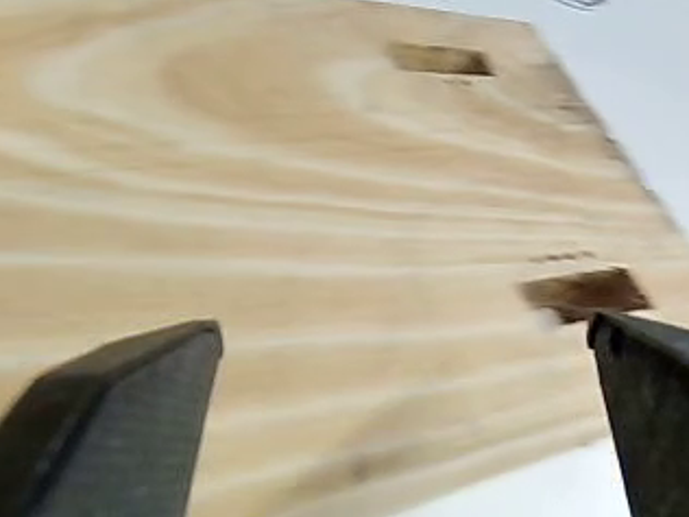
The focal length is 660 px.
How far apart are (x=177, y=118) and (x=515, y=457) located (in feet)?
0.361

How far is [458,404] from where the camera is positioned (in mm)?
138

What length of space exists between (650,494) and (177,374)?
61 millimetres

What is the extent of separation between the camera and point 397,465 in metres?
0.127

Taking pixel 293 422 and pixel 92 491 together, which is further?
pixel 293 422

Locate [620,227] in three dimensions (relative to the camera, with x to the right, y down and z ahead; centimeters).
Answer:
(8.5, -0.9, 19.4)

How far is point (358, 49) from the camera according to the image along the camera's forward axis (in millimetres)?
206

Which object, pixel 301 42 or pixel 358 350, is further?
pixel 301 42

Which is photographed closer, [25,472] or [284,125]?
[25,472]

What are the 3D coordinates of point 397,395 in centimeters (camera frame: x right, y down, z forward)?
(1.1, 2.8, 13.5)

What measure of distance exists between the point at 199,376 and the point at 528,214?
0.386ft

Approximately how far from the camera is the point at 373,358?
138 millimetres

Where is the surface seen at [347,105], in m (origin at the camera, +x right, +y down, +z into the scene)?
(0.001, -0.043, 0.186)

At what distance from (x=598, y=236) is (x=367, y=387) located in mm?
95

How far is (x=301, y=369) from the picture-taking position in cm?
13.2

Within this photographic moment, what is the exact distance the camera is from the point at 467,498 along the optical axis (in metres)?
0.136

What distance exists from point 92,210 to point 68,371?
0.070 metres

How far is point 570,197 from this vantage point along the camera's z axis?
0.195 metres

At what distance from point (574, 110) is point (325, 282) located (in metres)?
0.132

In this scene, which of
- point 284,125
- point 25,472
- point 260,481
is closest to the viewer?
point 25,472

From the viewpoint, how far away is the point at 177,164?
6.04 inches

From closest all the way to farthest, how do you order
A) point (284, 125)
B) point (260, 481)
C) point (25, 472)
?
1. point (25, 472)
2. point (260, 481)
3. point (284, 125)

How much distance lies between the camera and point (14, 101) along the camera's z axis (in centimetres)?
15.1
